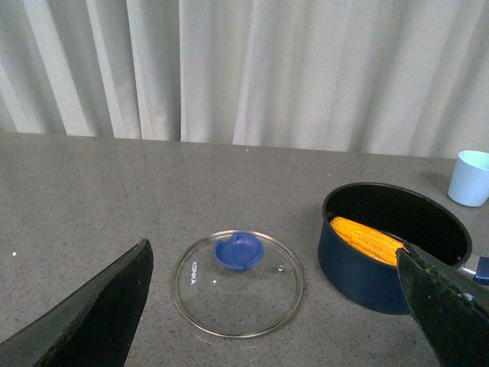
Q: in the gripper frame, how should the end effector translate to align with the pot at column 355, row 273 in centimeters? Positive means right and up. (11.8, -18.6)
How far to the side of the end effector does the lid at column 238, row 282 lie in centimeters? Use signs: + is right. -1.6
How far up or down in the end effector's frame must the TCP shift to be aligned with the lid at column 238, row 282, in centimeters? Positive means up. -22.9
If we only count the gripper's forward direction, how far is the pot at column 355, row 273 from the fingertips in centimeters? 17.1
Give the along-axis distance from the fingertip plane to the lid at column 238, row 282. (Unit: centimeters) 19.9
